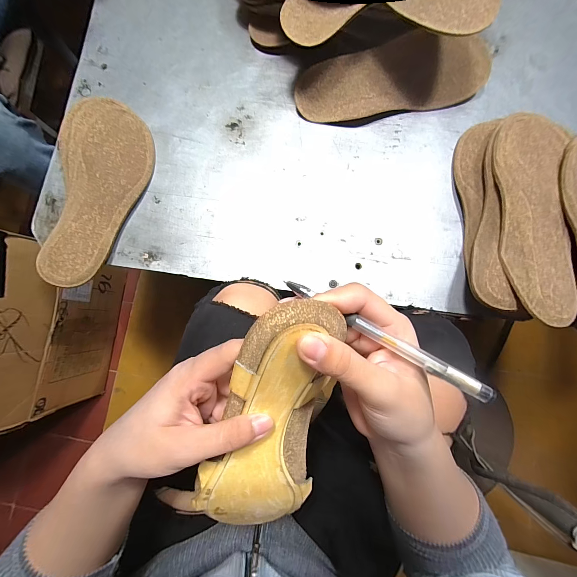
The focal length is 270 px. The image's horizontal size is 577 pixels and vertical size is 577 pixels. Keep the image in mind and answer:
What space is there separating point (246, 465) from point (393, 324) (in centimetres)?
14.6

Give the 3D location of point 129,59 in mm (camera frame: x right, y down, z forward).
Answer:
(-236, -340, 407)

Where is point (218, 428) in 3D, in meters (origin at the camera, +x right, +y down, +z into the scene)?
(-0.045, 0.090, 0.175)

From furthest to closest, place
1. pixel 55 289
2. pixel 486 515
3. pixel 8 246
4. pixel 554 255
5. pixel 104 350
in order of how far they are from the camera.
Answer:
pixel 104 350, pixel 55 289, pixel 8 246, pixel 554 255, pixel 486 515

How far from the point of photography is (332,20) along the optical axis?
309 millimetres

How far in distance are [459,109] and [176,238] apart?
1.436 feet

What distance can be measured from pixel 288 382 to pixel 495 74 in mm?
525

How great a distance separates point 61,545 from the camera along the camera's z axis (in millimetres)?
199

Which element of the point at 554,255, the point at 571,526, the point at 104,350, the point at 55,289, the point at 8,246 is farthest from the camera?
the point at 104,350

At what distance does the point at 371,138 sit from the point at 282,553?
0.525 m

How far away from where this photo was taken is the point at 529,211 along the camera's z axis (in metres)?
0.297

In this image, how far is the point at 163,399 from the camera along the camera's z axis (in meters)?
0.178

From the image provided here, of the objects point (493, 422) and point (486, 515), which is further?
point (493, 422)

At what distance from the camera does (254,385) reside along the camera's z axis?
17.5cm

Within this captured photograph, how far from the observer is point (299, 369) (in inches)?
6.68

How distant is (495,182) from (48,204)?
1.902ft

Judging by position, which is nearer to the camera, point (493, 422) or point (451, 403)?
point (451, 403)

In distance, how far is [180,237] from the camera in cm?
36.9

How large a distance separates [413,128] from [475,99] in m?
0.100

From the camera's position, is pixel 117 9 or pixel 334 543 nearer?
pixel 334 543

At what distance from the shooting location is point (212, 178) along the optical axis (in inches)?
14.99

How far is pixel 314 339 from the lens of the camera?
0.149 metres

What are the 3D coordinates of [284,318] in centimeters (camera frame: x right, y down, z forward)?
(-0.2, 1.7, 15.0)
